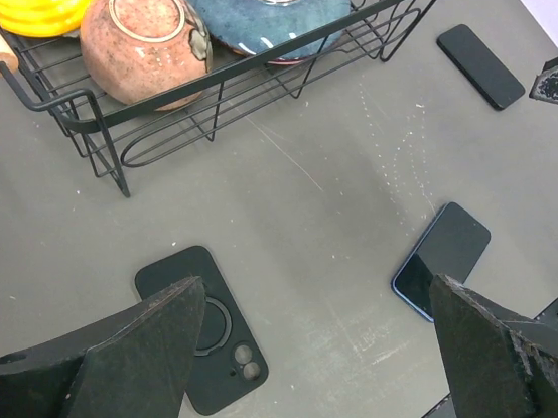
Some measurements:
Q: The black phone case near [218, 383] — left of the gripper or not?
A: Yes.
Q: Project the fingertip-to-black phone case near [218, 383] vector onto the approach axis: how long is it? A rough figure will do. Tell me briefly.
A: 48 mm in the pointing direction.
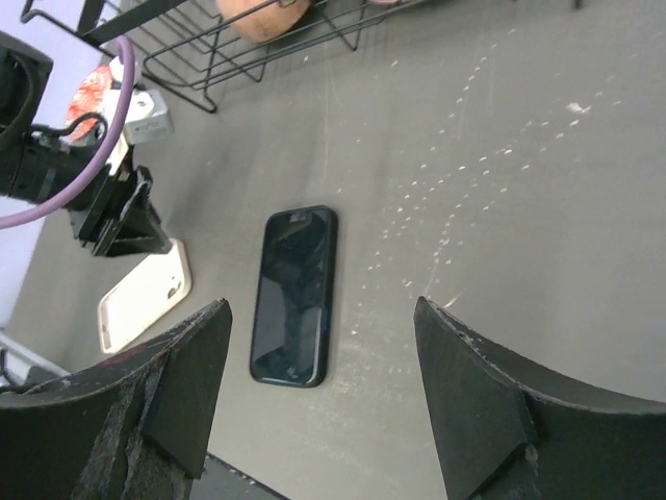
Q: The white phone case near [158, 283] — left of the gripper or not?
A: Yes.
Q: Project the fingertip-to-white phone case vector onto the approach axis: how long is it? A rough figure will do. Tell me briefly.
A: 193 mm in the pointing direction.
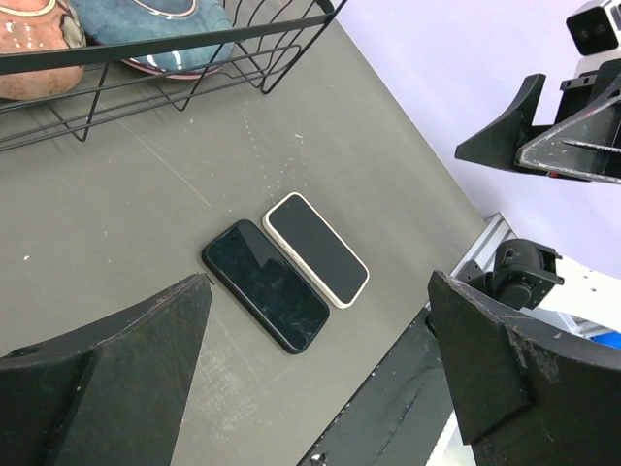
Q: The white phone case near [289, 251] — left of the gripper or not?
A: Yes.
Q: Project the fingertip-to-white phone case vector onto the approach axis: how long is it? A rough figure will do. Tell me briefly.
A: 193 mm in the pointing direction.
